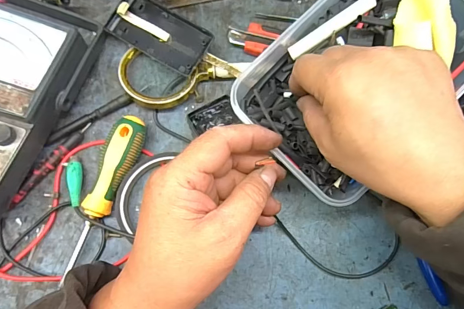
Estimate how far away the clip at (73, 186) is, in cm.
29.4
